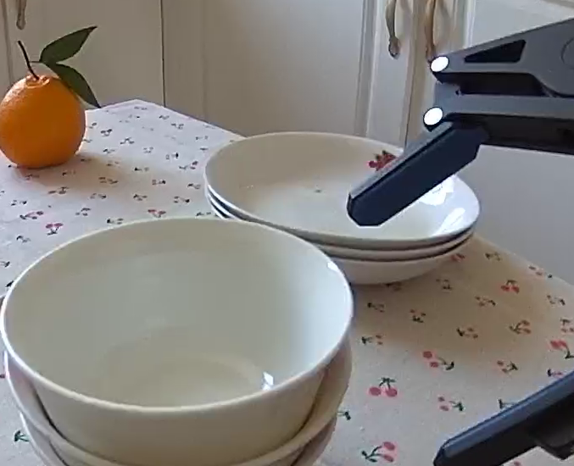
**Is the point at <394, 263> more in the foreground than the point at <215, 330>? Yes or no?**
no

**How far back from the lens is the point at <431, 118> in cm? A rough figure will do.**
23

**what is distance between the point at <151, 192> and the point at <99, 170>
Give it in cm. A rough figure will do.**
6

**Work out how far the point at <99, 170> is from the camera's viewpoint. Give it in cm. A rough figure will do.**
52

